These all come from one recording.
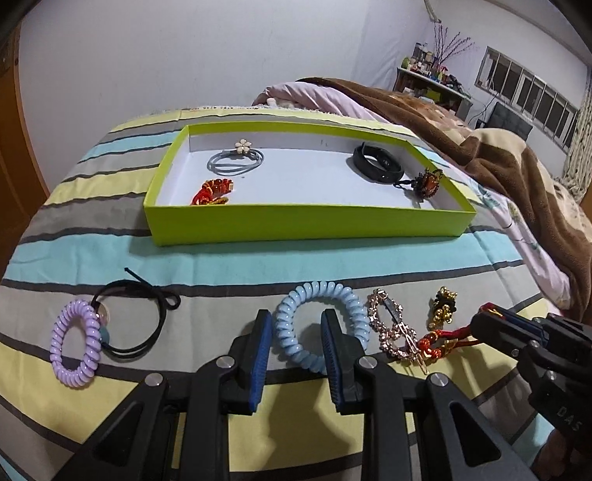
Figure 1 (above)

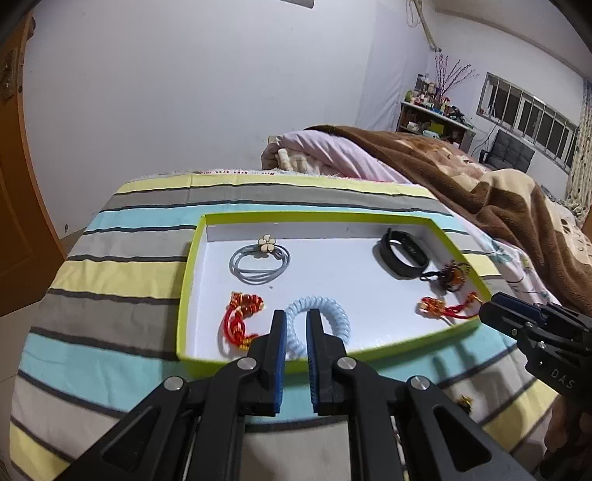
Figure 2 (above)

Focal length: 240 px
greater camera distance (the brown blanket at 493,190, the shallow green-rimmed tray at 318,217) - The brown blanket
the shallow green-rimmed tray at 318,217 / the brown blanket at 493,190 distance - 0.673 metres
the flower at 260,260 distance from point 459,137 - 2.425 metres
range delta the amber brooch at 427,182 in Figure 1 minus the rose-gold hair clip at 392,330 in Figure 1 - 0.088 metres
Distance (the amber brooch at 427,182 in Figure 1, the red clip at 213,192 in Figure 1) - 0.207 metres
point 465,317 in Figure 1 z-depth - 0.142 metres
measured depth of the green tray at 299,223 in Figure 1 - 0.154 metres
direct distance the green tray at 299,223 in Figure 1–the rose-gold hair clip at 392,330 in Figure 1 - 0.090 metres
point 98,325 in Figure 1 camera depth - 0.088 metres
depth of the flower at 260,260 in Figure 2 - 0.227 metres
